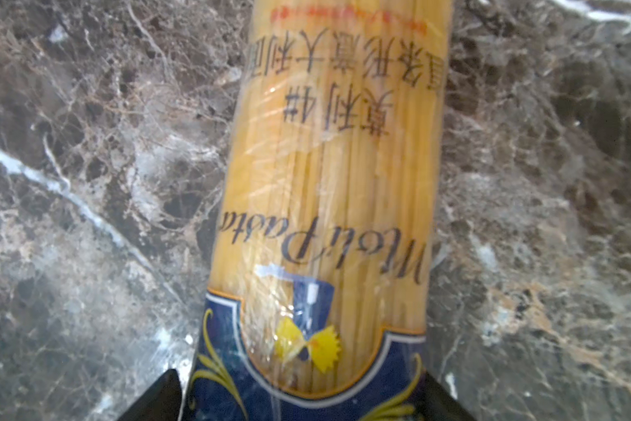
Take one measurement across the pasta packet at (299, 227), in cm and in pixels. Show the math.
Actual size ≈ 5.9 cm
Edges: (219, 222), (430, 237)
Size in the image = √((430 - 219)² + (237 - 222)²) = 212 px
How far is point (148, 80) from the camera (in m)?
0.125
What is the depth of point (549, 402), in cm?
10.5
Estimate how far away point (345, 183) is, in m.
0.072
